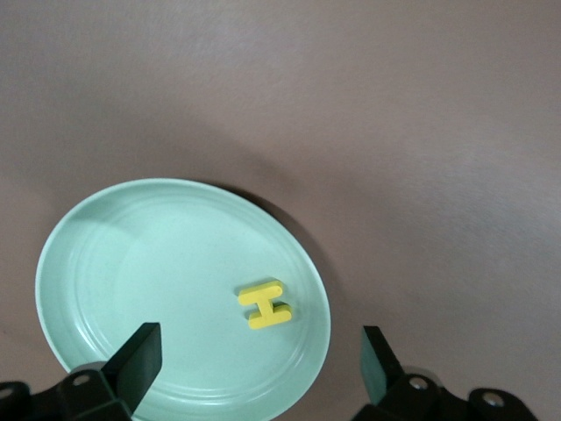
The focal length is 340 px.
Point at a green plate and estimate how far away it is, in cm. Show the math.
Position in the image: (164, 250)
Edges: (37, 299), (327, 299)
Span in the image = 327 - 37 = 290 px
Physical span ≈ 19.4 cm
Depth = focal length · physical span / span in the image = 340 · 19.4 / 290 = 22.7 cm
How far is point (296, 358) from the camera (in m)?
0.25
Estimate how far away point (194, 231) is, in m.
0.23
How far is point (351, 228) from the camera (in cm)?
22.6
